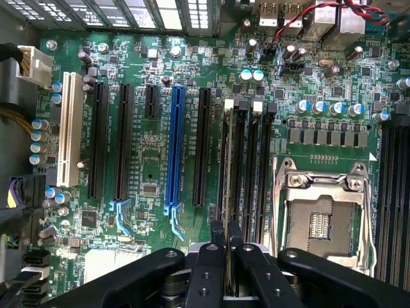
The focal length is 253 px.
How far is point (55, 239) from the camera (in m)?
0.20
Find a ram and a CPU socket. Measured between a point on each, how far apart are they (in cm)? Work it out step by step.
Ram: at (225, 167), depth ≈ 19.5 cm
CPU socket: at (319, 217), depth ≈ 19.4 cm
Gap across the image ≈ 8.2 cm
Depth gap = 19.5 - 19.4 = 0.1 cm
Total distance = sqrt(gap across the image^2 + depth gap^2) = sqrt(8.2^2 + 0.1^2) = 8.2 cm
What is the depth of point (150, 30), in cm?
19.3
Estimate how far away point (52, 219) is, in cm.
20.0
